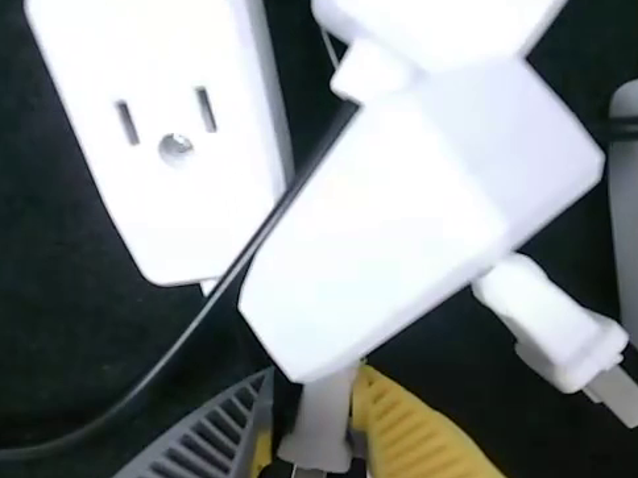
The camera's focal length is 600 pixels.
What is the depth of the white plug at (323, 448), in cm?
12.3
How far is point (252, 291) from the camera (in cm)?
10.6
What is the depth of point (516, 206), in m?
0.08
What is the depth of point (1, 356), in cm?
15.3
